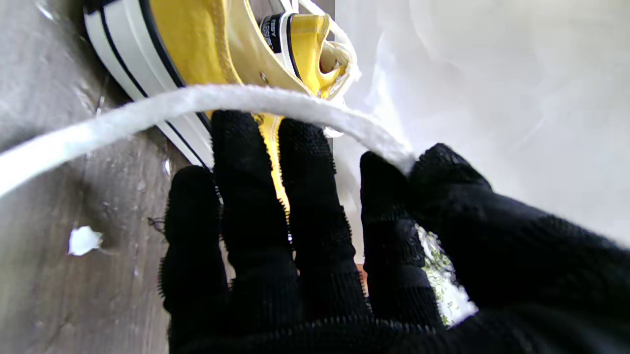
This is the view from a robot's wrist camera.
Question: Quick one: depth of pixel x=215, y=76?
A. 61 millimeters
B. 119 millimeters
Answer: B. 119 millimeters

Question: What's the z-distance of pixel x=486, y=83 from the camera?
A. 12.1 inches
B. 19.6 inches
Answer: B. 19.6 inches

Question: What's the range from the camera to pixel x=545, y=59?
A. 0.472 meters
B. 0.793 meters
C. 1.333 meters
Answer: A. 0.472 meters

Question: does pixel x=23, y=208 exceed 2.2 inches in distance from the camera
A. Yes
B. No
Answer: A. Yes

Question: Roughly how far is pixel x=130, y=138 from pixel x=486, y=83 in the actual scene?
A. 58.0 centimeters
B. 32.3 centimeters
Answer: A. 58.0 centimeters

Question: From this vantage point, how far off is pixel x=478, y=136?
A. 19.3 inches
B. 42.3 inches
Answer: A. 19.3 inches

